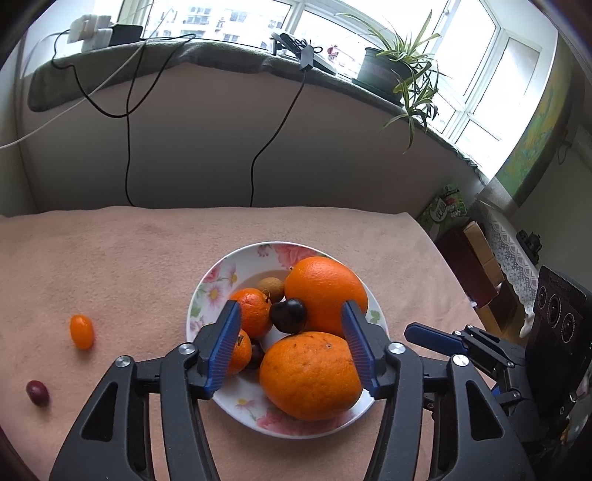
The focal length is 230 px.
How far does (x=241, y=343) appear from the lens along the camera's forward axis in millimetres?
134

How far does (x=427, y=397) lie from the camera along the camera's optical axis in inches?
3.55

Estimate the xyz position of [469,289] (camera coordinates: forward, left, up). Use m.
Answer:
(0.632, -0.650, -0.158)

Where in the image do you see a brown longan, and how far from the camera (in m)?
(272, 289), 0.193 m

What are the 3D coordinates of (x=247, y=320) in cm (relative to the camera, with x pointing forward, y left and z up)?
(15.6, 3.2, -5.3)

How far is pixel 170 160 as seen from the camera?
1.055ft

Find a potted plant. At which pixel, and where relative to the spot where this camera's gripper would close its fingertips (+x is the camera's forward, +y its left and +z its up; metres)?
[385, 70], offset (0.234, -0.210, 0.428)

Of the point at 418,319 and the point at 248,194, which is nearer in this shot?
the point at 418,319

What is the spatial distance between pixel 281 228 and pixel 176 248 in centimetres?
13.2

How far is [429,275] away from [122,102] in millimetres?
569

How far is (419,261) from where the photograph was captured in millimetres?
351

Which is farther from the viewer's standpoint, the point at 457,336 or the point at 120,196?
the point at 120,196

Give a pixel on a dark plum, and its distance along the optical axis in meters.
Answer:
(288,315), 0.155 meters

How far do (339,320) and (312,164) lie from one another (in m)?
0.35

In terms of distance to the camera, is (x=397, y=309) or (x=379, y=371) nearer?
(x=379, y=371)

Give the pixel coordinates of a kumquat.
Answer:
(81, 331)

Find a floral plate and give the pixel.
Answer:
(207, 292)

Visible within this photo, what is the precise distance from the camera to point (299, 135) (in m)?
0.38

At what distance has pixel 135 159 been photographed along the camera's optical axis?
291mm

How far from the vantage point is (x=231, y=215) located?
27.9 centimetres

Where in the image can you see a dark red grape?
(37, 392)

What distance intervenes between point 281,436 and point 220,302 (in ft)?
0.38

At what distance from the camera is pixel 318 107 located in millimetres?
348
